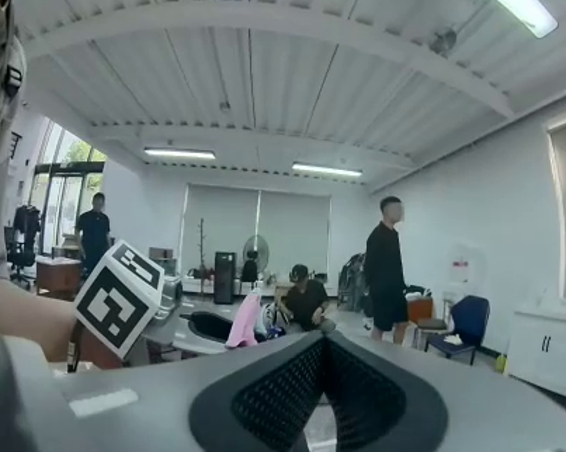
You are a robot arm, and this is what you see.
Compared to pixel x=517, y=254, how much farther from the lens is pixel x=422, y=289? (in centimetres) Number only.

143

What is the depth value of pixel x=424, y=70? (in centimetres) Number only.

121

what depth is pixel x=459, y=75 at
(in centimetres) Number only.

119

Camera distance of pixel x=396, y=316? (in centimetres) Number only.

166

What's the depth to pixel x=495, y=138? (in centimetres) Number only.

162

